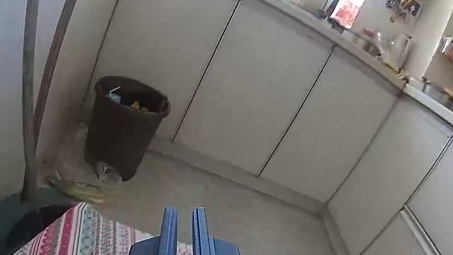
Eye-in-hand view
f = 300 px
**Is the dark bin at (122,131) narrow enough to fit between gripper fingers that open to 10 inches? True or false?**
true

**hey, quick one: which side does the dark bin at (122,131) need to scoot toward to be centred horizontally in the picture?**
right

